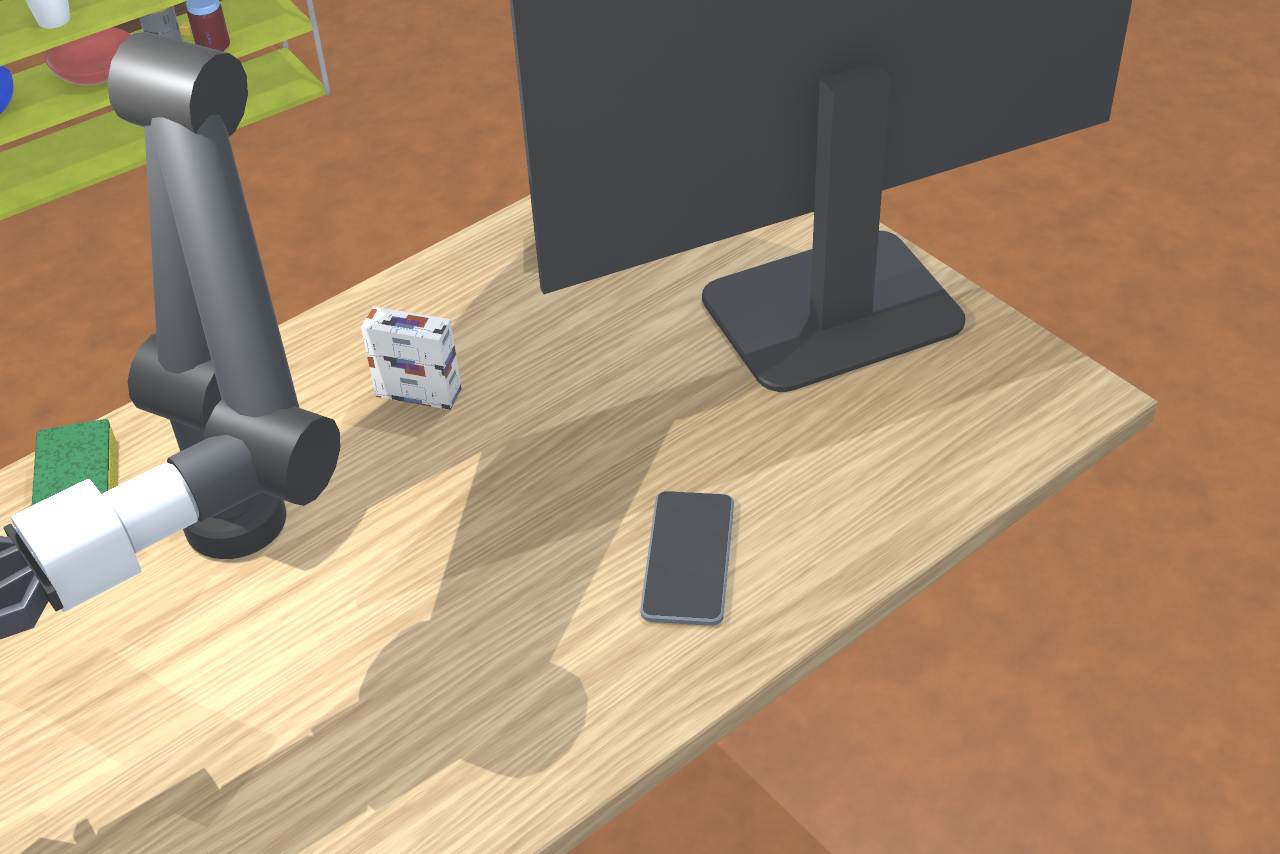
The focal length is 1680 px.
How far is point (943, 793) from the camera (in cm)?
220.4
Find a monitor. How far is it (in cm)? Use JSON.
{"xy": [787, 140], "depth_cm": 146.9}
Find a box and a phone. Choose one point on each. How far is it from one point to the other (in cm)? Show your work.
Box: at (412, 357), depth ~ 153.0 cm
Phone: at (688, 558), depth ~ 141.9 cm
Gap in the image plane ~ 30.4 cm
Depth gap = 153.0 - 141.9 = 11.1 cm
Distance = sqrt(gap in the image plane**2 + depth gap**2) = sqrt(30.4**2 + 11.1**2) = 32.4 cm
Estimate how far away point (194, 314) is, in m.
1.300
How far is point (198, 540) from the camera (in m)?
1.435
